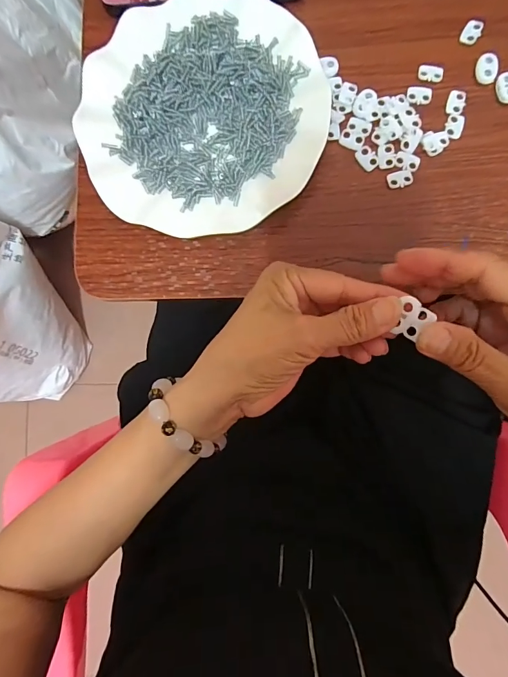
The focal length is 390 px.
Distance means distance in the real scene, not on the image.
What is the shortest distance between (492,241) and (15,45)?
0.608 meters

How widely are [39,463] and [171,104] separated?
0.341 m

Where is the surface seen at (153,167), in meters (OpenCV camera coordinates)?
(-0.077, -0.132, 0.296)

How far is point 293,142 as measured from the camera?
0.926 feet

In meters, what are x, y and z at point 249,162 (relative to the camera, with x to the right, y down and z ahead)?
(-0.003, -0.135, 0.290)

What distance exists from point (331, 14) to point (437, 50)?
8.9 centimetres

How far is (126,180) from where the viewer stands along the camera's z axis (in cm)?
29.1

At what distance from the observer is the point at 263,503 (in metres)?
0.399

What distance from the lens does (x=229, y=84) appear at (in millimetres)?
290

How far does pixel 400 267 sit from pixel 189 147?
19.0 cm

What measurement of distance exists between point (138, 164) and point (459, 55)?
0.862 feet

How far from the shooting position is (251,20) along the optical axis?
0.283m

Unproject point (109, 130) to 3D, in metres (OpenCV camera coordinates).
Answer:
(-0.111, -0.160, 0.294)

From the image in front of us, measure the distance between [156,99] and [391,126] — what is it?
183mm

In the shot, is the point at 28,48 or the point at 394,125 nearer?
the point at 394,125

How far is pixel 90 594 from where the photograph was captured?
391 mm

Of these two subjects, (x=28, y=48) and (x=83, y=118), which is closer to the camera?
(x=83, y=118)

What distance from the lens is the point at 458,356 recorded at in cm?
19.9

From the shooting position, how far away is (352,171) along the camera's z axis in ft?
0.961

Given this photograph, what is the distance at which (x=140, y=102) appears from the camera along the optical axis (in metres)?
0.294

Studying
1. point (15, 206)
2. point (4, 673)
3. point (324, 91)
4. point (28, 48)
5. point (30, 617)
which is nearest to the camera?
point (4, 673)

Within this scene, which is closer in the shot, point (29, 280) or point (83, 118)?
point (83, 118)

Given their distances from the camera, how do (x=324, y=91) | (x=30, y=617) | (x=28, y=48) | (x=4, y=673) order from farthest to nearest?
(x=28, y=48) → (x=324, y=91) → (x=30, y=617) → (x=4, y=673)
